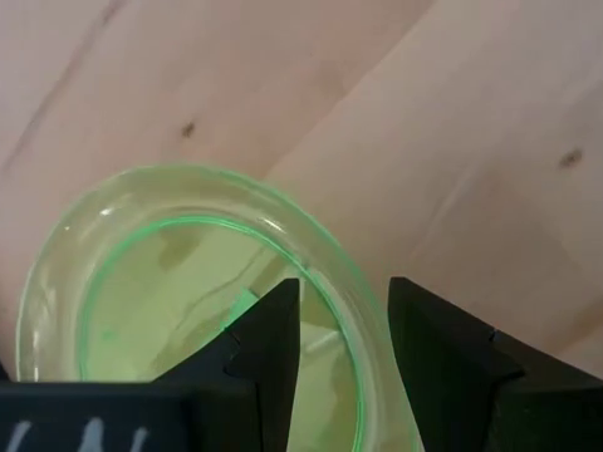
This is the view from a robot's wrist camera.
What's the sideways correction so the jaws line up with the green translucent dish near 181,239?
Left 5 centimetres.
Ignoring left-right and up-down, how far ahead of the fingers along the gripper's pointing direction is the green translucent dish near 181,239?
4 centimetres.
